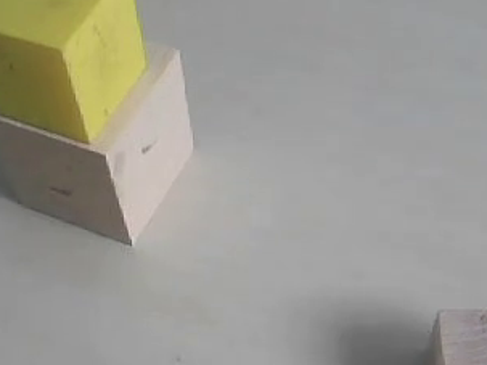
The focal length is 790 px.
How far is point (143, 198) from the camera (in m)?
0.45
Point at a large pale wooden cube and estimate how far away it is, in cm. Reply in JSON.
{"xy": [105, 187], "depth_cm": 42.3}
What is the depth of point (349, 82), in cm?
50.7
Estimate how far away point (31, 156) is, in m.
0.44
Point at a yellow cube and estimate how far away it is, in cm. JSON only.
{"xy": [52, 26], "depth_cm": 35.8}
